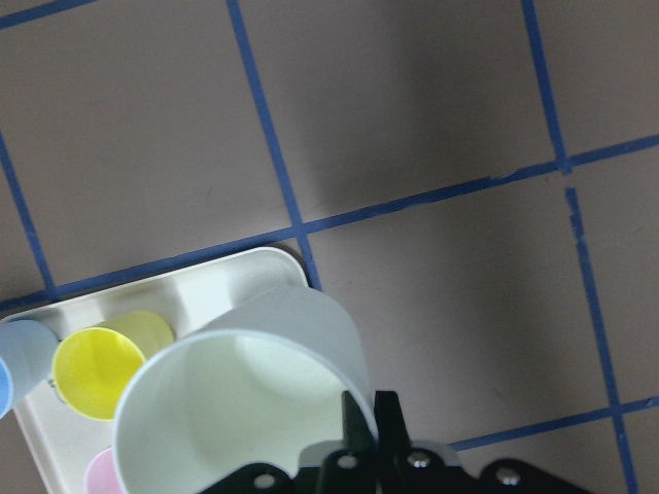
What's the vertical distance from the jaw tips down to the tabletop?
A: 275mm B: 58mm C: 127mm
A
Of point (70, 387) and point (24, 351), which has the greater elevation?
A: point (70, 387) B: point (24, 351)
A
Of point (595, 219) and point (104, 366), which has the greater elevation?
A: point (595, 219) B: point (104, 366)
B
